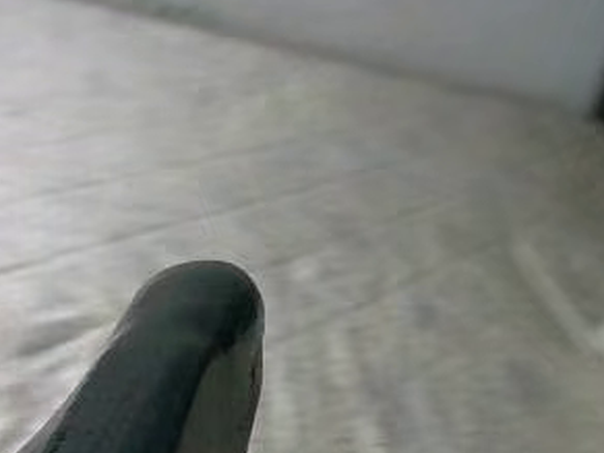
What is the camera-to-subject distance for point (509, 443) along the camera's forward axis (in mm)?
677

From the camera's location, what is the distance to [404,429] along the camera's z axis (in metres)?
0.662

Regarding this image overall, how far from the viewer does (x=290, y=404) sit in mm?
657

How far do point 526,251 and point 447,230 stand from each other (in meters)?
0.098

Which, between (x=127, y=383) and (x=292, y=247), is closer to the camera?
(x=127, y=383)

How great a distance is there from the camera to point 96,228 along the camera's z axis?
81.3cm

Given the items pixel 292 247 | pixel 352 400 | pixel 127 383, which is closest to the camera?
pixel 127 383

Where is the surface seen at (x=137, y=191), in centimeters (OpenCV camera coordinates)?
(-16.4, -3.5, 88.6)

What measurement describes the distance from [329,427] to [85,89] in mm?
597

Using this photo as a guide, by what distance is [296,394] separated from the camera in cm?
67.1

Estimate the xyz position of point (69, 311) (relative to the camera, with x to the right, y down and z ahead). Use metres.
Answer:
(-0.183, 0.069, 0.698)

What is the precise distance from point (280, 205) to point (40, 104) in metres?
0.303

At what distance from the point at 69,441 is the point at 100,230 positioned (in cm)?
76.1

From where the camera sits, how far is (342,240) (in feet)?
2.941

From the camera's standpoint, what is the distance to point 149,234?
2.699 ft

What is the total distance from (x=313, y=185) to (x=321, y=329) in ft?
0.925

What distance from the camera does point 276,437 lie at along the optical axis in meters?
0.622

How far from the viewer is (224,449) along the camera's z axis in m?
0.086

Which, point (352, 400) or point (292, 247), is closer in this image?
point (352, 400)

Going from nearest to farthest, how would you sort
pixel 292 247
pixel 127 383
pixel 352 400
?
1. pixel 127 383
2. pixel 352 400
3. pixel 292 247

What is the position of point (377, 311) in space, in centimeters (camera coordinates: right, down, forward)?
(7.3, 8.1, 79.8)

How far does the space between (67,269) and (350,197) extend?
1.176 feet
